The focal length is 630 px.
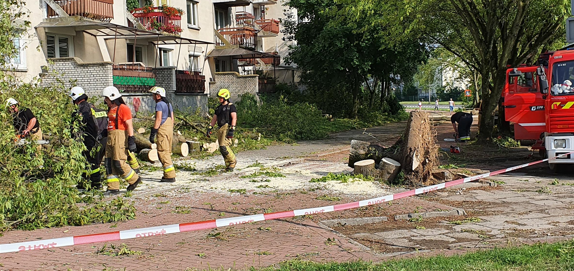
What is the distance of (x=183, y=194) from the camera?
10.5m

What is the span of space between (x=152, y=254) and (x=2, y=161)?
8.24 feet

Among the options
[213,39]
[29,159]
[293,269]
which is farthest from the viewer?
[213,39]

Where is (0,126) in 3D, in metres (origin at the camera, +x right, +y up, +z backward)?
(-3.58, 0.11, -7.67)

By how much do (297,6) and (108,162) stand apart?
23.0m

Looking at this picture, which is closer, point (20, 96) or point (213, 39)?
point (20, 96)

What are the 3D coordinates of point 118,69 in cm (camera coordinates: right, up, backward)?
(-618, 242, -2269)

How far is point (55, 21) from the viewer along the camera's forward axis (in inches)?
822

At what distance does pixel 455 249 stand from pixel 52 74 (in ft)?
22.4

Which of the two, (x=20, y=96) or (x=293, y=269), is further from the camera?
(x=20, y=96)

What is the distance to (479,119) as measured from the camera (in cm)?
2018

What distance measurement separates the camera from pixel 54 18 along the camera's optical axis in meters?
20.9

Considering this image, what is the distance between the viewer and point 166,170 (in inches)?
470

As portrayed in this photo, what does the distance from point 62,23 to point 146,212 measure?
13999mm

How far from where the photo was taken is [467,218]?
8.29 m

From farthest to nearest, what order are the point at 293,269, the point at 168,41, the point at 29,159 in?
the point at 168,41, the point at 29,159, the point at 293,269

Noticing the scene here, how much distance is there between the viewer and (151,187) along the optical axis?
37.7 ft

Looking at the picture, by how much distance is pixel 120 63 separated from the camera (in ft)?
83.0

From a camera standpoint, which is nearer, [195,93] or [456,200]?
[456,200]

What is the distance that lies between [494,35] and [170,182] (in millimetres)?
12040

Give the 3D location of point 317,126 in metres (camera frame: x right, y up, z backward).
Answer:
(1.18, 0.36, -24.89)

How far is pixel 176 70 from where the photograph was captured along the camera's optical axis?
26131 mm

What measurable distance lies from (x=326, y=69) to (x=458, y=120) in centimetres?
1168
